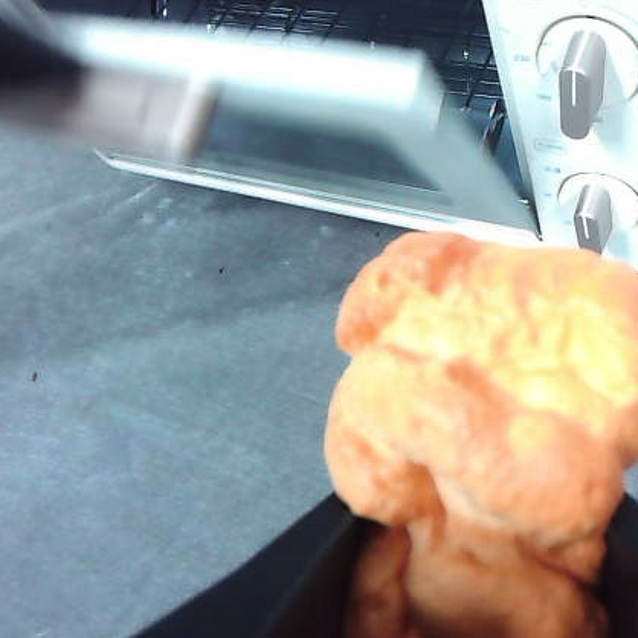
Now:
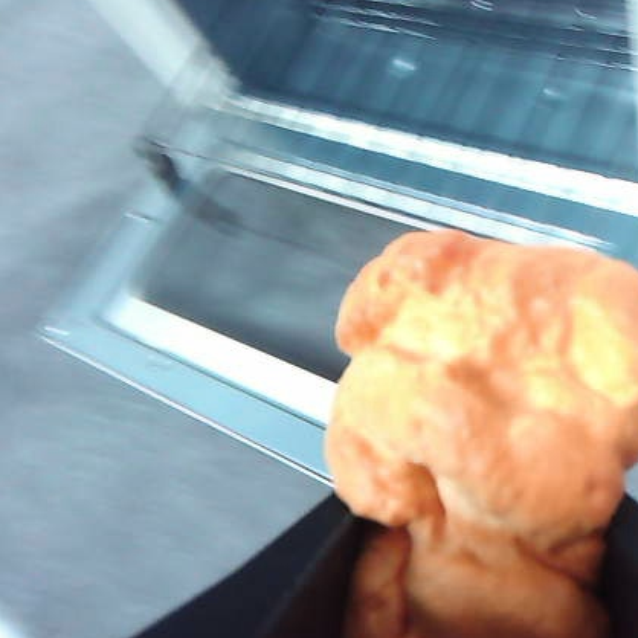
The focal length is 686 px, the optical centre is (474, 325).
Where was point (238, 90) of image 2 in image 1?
hidden
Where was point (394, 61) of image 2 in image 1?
hidden
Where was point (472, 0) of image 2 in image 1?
[361, 37]
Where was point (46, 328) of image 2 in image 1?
out of view
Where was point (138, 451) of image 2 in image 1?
[40, 478]
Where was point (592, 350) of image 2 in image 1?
moved
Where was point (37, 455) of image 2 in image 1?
out of view
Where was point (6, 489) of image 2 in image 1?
out of view
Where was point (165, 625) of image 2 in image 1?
on the gripper
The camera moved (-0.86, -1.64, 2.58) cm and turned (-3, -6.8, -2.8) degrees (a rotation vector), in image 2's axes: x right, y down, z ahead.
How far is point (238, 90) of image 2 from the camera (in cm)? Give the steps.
Match in image 1: hidden, so can't triangulate
Depth ~ 39.8 cm
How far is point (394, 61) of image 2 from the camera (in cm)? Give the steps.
Match in image 1: hidden, so can't triangulate
Depth ~ 41.4 cm
